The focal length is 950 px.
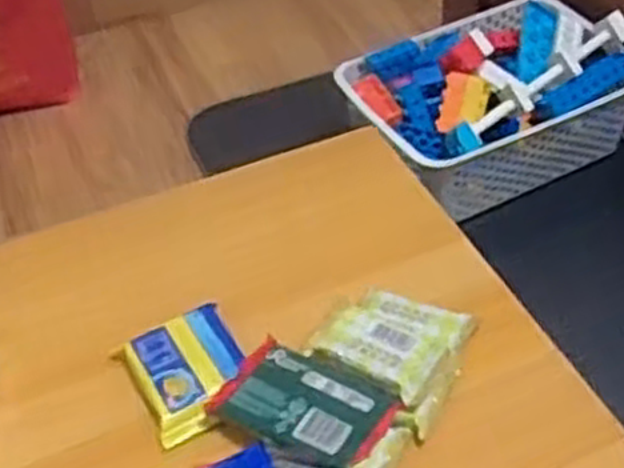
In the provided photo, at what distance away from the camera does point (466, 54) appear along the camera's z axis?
1.05 m

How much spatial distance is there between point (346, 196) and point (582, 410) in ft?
0.89

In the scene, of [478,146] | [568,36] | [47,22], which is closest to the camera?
[478,146]

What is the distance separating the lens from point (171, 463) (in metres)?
0.62

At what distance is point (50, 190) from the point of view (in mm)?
1622

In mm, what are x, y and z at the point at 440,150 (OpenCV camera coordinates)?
(137, -89, 1001)

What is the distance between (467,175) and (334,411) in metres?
0.45

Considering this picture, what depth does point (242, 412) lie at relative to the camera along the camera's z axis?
620 mm

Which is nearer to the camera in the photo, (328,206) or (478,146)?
(328,206)

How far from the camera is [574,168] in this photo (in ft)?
3.58

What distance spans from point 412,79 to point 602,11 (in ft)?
0.94

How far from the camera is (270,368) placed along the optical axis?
0.64 meters

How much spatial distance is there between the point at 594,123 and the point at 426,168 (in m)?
0.23

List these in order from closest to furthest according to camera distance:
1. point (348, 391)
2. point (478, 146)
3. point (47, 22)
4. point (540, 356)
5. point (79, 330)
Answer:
point (348, 391) → point (540, 356) → point (79, 330) → point (478, 146) → point (47, 22)

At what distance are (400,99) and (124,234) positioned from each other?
0.37m

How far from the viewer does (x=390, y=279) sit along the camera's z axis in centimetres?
78.5

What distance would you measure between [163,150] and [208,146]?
0.52 metres

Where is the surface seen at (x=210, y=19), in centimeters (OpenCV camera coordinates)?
(-21.2, -45.1, 204.3)

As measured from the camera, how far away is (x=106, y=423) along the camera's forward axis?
64.9cm

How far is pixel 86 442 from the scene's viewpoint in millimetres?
639

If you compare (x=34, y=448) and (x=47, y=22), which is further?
(x=47, y=22)

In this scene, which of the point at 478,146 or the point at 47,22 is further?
the point at 47,22

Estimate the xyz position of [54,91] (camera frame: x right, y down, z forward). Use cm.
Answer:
(-45.3, -25.1, 173.5)
